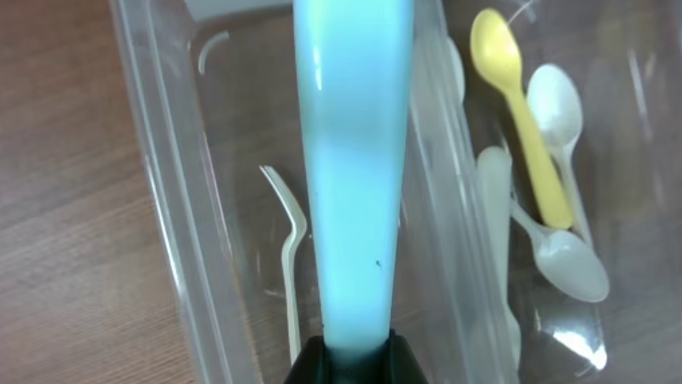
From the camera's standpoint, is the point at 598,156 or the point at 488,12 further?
the point at 598,156

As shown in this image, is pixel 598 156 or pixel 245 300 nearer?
pixel 245 300

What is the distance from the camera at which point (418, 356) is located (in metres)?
0.292

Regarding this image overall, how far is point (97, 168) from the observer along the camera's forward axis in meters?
0.278

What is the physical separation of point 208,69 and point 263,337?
0.584 ft

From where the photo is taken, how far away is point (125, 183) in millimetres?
279

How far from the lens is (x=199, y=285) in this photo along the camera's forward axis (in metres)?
0.232

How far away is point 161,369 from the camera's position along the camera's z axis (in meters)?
0.277

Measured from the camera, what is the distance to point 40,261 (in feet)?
0.894

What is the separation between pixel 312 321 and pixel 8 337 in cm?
18.4

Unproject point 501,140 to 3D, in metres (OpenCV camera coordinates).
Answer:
(0.111, -0.036, 0.296)

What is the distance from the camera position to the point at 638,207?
314 mm

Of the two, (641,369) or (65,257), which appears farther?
(641,369)

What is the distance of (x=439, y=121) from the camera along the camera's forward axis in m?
0.216

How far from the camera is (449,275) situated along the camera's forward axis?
28.3cm

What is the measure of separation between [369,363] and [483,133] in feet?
0.786

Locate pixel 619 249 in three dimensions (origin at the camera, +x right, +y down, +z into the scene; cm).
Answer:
(20.7, 4.2, 31.2)

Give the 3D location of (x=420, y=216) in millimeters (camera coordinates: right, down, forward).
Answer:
(55, 17, 295)

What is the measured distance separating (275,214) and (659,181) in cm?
28.6

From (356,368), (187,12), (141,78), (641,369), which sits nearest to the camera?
(356,368)

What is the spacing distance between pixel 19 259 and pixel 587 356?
0.386 metres

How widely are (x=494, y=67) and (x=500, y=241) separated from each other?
0.380 feet

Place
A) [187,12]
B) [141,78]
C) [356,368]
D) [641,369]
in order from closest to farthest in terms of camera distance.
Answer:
[356,368] < [141,78] < [187,12] < [641,369]
